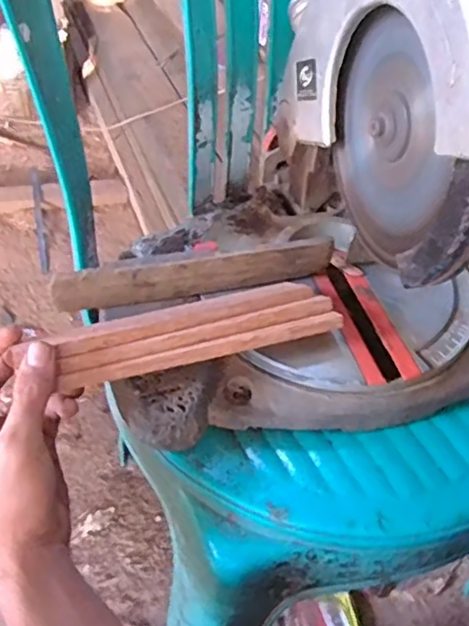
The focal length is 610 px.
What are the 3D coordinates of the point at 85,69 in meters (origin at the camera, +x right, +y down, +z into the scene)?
(-0.492, -0.808, 1.977)

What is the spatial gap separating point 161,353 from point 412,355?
0.189 meters

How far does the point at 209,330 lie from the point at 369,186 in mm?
152

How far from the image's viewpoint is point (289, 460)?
1.461 ft

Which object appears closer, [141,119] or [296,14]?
[296,14]

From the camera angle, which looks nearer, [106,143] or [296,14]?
[296,14]

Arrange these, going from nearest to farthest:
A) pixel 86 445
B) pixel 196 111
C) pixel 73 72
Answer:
pixel 196 111, pixel 86 445, pixel 73 72

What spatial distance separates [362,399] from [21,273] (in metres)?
1.065

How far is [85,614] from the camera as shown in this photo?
35.1 centimetres

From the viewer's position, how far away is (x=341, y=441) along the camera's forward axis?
0.457 meters

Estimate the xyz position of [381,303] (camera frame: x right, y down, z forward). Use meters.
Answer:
(0.120, -0.008, 0.498)

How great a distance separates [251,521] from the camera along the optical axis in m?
0.421

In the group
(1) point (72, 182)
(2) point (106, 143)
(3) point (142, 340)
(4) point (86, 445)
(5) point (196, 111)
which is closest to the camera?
(3) point (142, 340)

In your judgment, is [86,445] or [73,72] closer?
[86,445]

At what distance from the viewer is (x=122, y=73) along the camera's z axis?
5.455 ft

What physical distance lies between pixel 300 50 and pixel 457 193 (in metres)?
0.218

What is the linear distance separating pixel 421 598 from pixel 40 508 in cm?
64.9

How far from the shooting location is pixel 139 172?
1502 mm

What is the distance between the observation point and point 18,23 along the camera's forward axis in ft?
1.284

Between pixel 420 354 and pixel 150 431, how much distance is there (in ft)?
0.683

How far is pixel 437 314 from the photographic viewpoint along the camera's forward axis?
0.494 metres

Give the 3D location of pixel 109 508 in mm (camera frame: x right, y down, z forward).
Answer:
(-185, 288, 907)

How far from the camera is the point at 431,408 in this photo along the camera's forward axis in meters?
0.465
